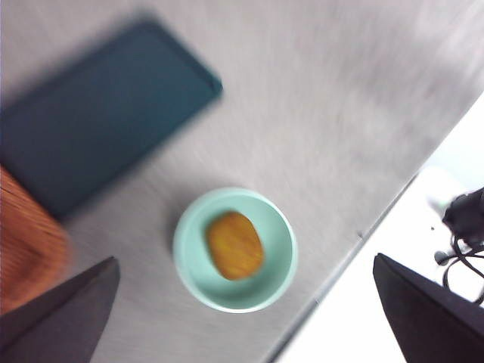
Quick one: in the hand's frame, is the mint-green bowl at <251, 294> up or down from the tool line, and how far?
It's 16 centimeters down.

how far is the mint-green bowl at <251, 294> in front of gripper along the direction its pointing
Looks like 19 centimeters.

